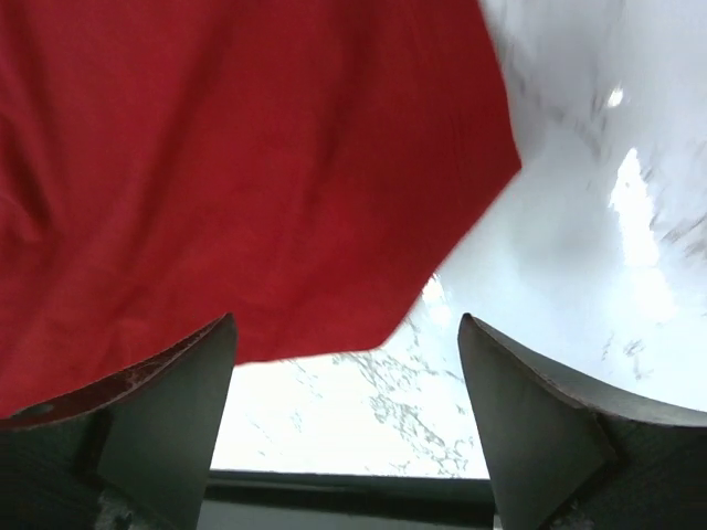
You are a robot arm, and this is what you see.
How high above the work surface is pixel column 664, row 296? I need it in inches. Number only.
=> 0.0
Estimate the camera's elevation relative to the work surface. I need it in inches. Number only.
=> 6.6
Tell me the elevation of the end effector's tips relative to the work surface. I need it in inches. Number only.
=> 2.1
